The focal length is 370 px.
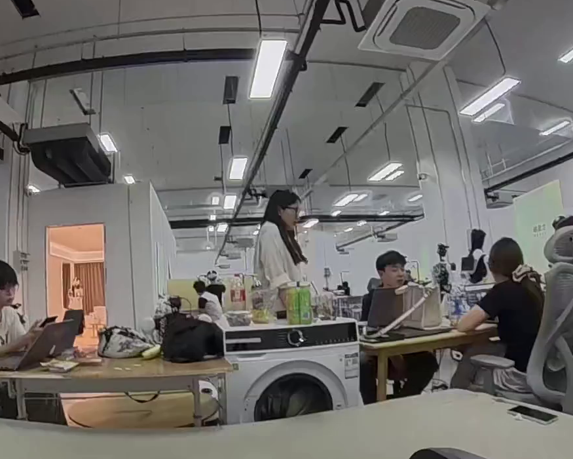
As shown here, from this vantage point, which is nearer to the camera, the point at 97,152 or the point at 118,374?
the point at 118,374

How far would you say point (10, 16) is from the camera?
4.020 meters

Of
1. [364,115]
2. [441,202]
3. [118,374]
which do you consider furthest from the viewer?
[364,115]

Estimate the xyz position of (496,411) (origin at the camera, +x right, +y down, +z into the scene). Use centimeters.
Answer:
(70.2, 53.2, 99.6)

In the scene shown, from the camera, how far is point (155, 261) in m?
6.400

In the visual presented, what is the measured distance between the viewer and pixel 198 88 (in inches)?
284.02

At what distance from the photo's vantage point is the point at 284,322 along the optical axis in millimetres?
1568

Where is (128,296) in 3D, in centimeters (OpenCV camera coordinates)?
(-268.2, 113.3, 590.8)

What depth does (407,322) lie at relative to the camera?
5.581ft

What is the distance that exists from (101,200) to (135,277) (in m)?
1.546

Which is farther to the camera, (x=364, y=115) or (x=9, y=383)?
(x=364, y=115)

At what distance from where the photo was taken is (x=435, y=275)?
5.638 meters

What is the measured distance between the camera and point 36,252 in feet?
18.023

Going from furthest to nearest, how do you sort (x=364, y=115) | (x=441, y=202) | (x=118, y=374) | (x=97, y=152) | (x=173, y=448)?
(x=364, y=115), (x=441, y=202), (x=97, y=152), (x=118, y=374), (x=173, y=448)

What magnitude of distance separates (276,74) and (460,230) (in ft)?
14.844

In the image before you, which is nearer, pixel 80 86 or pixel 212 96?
pixel 80 86

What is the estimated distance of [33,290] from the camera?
5.323 metres

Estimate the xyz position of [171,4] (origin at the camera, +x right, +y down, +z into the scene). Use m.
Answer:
(-1.515, -3.465, 4.860)

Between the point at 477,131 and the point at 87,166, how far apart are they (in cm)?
784.1

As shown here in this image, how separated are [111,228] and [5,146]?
2478 millimetres

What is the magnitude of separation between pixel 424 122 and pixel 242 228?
188.57 inches

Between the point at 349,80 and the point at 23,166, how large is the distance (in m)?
6.739

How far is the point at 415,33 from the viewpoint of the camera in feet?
10.915
